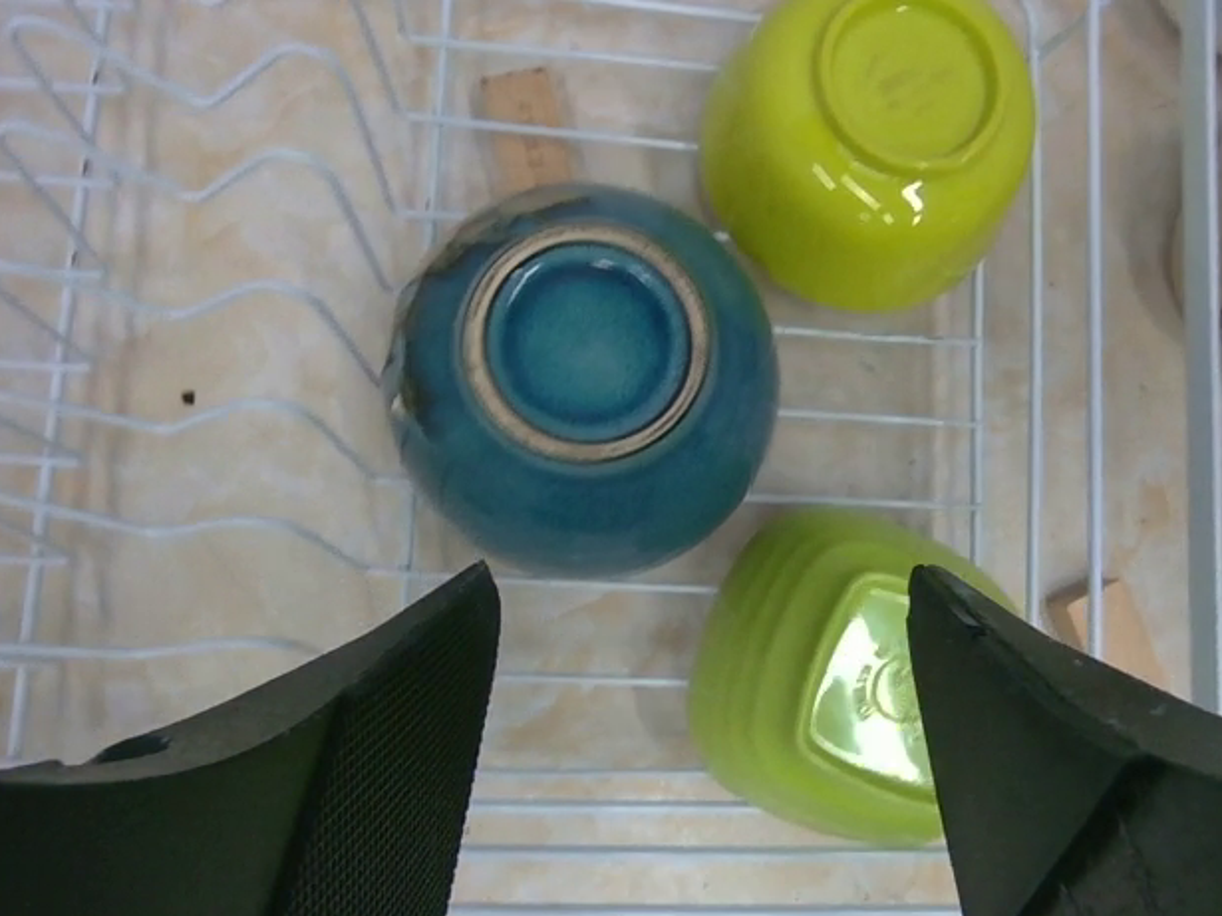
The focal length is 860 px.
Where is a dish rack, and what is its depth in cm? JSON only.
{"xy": [189, 183], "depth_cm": 29.7}
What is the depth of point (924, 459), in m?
0.323
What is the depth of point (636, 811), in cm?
29.8
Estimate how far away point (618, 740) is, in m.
0.299
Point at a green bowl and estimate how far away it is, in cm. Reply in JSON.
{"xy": [803, 696], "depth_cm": 23.5}
